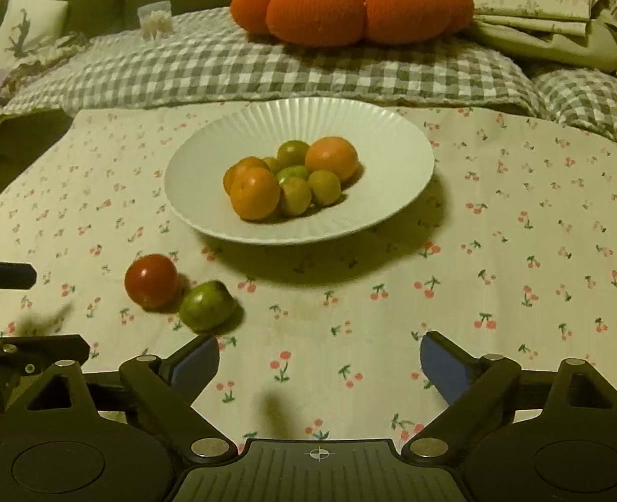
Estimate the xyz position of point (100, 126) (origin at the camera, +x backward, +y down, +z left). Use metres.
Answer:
(-0.480, -0.187, 0.317)

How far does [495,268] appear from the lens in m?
0.230

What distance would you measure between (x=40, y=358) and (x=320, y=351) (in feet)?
0.490

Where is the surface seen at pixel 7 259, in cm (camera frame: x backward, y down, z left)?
(-28.8, 0.9, 30.6)

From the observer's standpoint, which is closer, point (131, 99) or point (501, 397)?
point (501, 397)

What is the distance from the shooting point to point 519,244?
0.243 m

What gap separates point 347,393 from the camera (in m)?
0.182

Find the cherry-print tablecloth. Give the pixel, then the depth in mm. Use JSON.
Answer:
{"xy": [520, 253], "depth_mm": 237}

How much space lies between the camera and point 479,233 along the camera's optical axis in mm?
254

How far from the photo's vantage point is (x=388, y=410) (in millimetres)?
172

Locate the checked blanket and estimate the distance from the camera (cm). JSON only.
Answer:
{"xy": [220, 63], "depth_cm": 45.7}

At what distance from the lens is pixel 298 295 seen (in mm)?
233

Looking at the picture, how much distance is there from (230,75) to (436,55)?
0.273 metres

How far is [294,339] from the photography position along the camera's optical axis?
0.209 meters

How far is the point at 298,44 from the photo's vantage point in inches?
16.89

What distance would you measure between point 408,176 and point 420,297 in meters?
0.091

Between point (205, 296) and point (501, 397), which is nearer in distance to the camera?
point (501, 397)

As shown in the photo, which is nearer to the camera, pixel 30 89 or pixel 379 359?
pixel 379 359

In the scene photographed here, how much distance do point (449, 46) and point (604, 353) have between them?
450 mm
